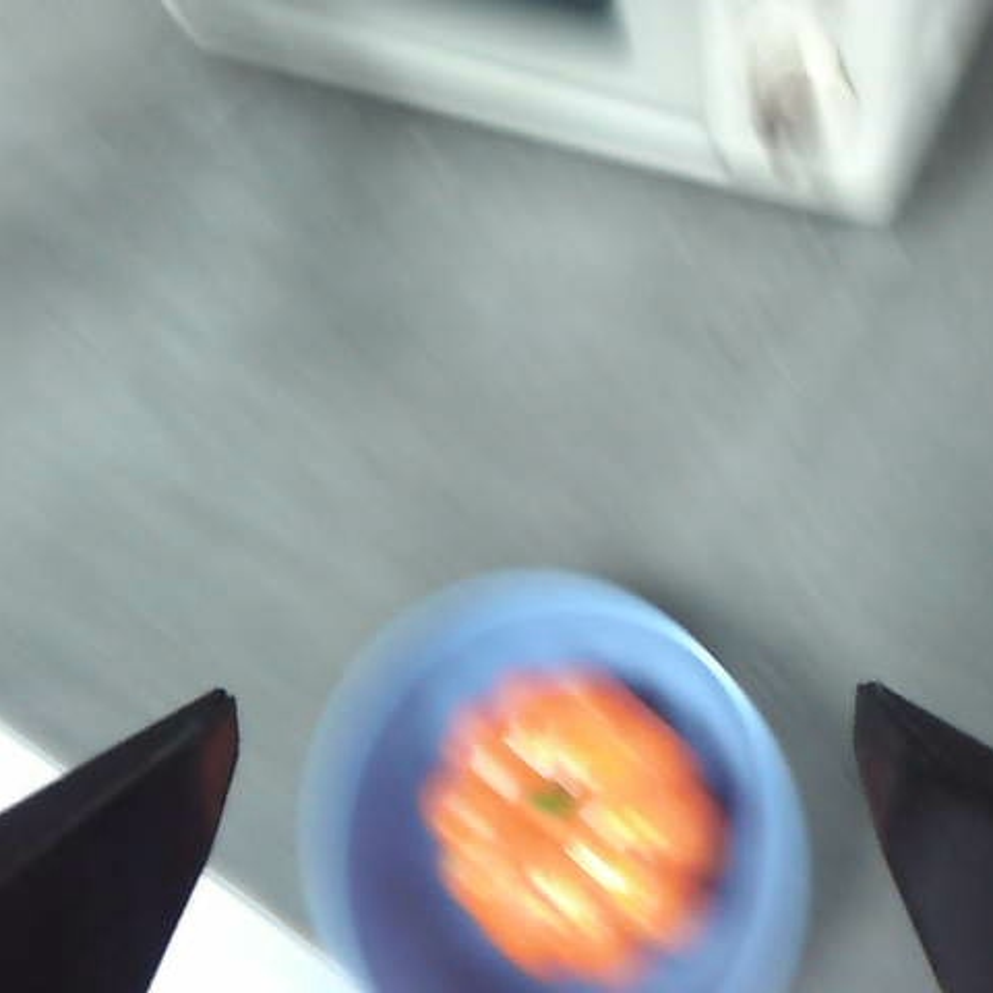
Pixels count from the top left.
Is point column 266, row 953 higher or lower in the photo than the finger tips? lower
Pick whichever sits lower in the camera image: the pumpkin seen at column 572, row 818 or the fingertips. the pumpkin seen at column 572, row 818
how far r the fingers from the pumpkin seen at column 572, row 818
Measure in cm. 15.8
